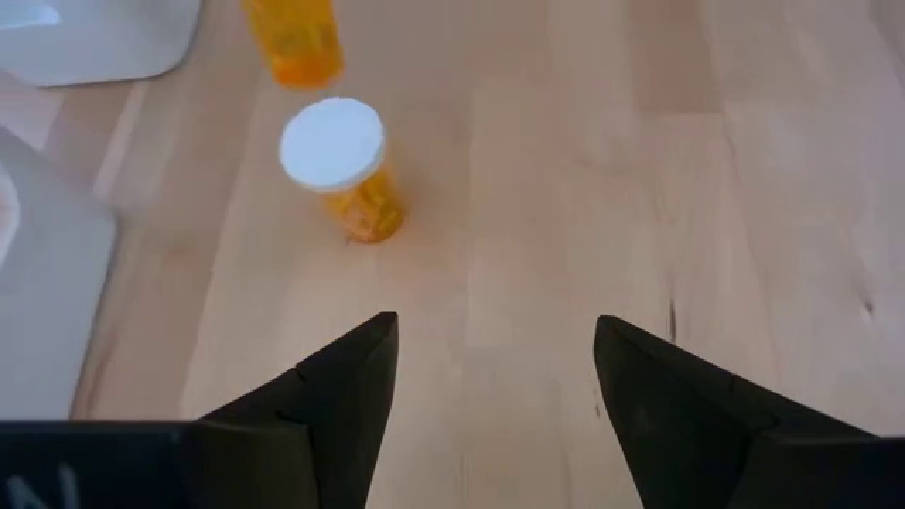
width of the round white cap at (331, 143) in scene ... 4 cm.
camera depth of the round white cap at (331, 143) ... 19 cm.
